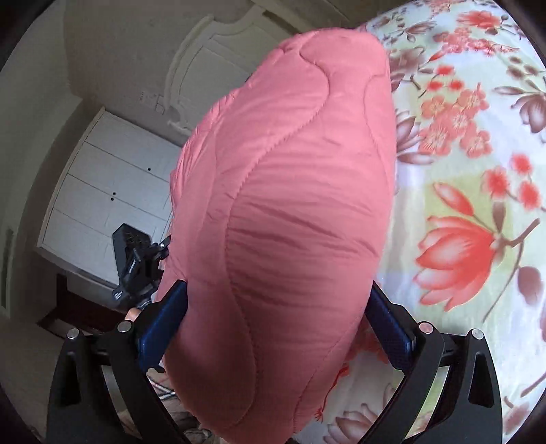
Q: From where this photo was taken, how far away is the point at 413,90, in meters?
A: 0.138 m
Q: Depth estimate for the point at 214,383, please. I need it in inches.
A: 3.1 in
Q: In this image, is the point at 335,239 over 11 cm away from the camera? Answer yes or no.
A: No
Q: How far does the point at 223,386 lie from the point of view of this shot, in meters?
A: 0.077 m
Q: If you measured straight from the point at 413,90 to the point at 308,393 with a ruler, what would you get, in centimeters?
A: 24.6 cm
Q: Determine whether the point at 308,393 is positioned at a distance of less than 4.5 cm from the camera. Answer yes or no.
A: No
